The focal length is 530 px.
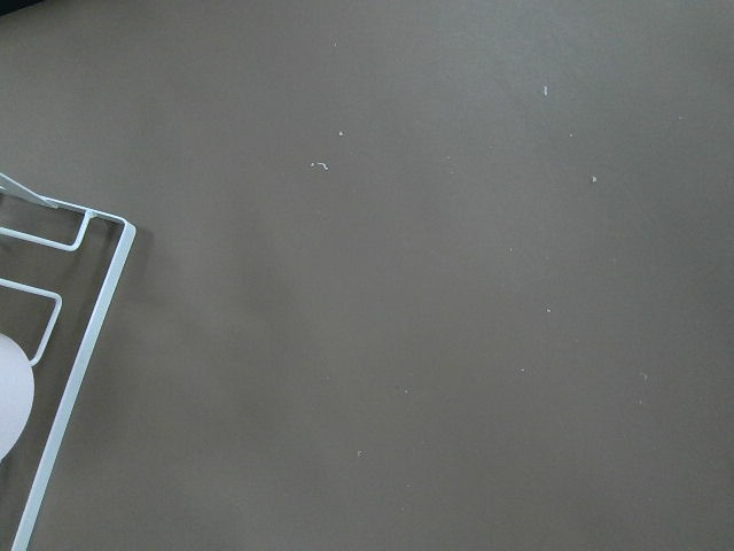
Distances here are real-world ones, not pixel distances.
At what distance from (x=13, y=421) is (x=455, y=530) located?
0.241 m

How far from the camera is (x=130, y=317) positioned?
33.7cm

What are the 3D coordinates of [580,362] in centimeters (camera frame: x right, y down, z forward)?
(13.5, 5.3, 33.9)

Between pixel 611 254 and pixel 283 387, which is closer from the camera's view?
pixel 283 387

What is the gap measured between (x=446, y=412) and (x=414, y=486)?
0.048 m

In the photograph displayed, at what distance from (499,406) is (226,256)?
7.79 inches

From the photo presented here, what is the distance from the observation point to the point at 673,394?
1.103ft

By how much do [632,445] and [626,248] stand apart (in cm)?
12.6

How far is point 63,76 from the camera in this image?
0.368m

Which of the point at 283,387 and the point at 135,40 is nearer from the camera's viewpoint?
the point at 283,387

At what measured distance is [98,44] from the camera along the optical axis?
374mm

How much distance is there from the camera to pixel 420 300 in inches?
13.54

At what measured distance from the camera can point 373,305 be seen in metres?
0.342

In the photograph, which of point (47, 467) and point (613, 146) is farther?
point (613, 146)

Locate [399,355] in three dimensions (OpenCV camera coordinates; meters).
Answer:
(0.020, 0.048, 0.336)

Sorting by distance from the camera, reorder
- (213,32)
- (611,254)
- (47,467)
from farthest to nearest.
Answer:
(213,32) > (611,254) > (47,467)

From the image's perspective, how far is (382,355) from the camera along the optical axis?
1.103 ft

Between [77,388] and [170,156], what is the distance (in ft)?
0.522

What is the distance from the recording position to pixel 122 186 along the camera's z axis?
0.353 metres

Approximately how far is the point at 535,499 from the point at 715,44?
34.8 centimetres

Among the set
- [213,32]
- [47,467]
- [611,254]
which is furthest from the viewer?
[213,32]

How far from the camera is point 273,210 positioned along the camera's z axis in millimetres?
353

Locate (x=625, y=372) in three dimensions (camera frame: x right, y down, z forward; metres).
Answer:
(0.164, 0.060, 0.338)
